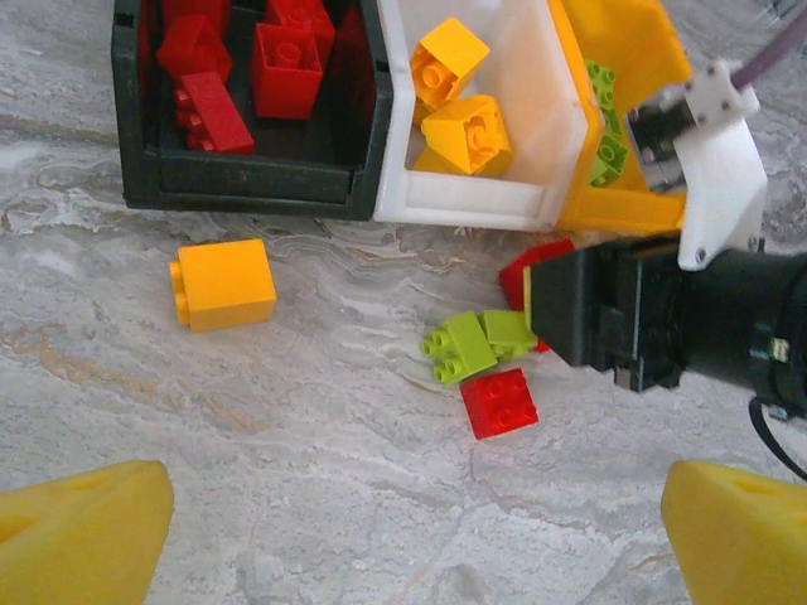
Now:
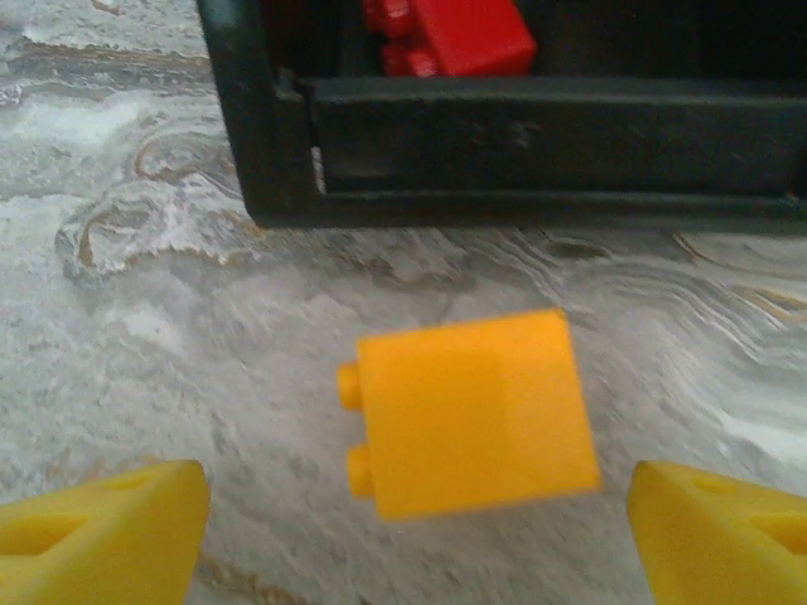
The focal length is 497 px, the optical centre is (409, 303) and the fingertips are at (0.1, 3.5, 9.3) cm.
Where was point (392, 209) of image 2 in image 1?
[192, 201]
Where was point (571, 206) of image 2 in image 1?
[266, 204]
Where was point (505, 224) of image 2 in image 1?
[241, 212]
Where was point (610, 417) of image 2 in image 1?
[294, 299]
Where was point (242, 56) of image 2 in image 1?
[132, 136]
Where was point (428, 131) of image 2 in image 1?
[206, 172]
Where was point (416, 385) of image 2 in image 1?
[205, 264]
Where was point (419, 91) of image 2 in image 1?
[204, 156]
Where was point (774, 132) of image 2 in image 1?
[334, 181]
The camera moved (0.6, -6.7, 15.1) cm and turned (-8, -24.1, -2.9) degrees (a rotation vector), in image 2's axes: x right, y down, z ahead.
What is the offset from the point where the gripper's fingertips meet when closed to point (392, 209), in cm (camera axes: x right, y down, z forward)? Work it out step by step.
In image 1: (192, 201)
Lens distortion: small
Without the rotation = (192, 201) rotated by (8, 24.1, 2.9) degrees = (417, 132)
Disparity in y = 132 - 209 = -77 px
Pixels from centre = 132 - 303 = -171 px
Depth = (focal length × move down - pixels from centre × move ahead) / disparity = (497 × (-6.7) - (-171) × 15.1) / (-77) = (-3329.9 - (-2582.1)) / (-77) = -747.8 / (-77) = 9.7 cm
Right of the camera = (x - centre x) × depth / focal length = (392 - 409) × 9.7 / 497 = -0.3 cm
Down from the camera = (y - centre y) × depth / focal length = (209 - 303) × 9.7 / 497 = -1.8 cm
Offset = (right, down, depth) - fingertips = (-0.3, -1.8, 9.7) - (0.1, 3.5, 9.3) = (-0.4, -5.3, 0.4) cm
Between the fingers? no
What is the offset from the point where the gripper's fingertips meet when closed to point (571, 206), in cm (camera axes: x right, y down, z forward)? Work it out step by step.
In image 1: (266, 204)
Lens distortion: small
Without the rotation = (266, 204) rotated by (8, 24.1, 2.9) degrees = (485, 130)
Disparity in x = 485 - 571 = -86 px
Pixels from centre = 485 - 409 = 76 px
Depth = (focal length × move right - pixels from centre × move ahead) / disparity = (497 × 0.6 - 76 × 15.1) / (-86) = (298.2 - 1147.6) / (-86) = -849.4 / (-86) = 9.9 cm
Right of the camera = (x - centre x) × depth / focal length = (571 - 409) × 9.9 / 497 = 3.2 cm
Down from the camera = (y - centre y) × depth / focal length = (206 - 303) × 9.9 / 497 = -1.9 cm
Offset = (right, down, depth) - fingertips = (3.2, -1.9, 9.9) - (0.1, 3.5, 9.3) = (3.1, -5.4, 0.6) cm
Between the fingers? no
